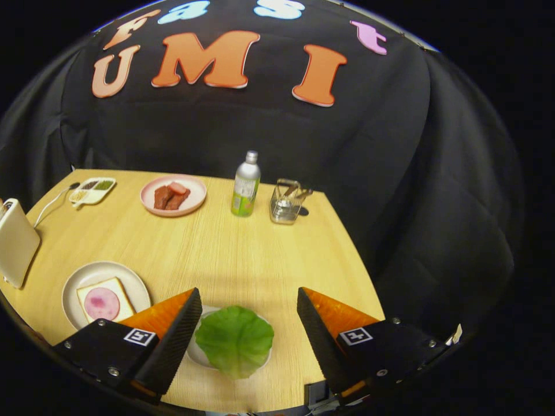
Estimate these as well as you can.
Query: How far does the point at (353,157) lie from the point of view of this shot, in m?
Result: Close to 0.686 m.
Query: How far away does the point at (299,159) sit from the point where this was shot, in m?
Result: 0.685 m from the camera.
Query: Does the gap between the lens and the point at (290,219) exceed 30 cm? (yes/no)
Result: yes
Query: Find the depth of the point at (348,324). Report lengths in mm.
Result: Approximately 82 mm.
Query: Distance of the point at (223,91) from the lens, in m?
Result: Around 0.490 m.
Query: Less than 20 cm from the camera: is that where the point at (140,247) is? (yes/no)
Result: no
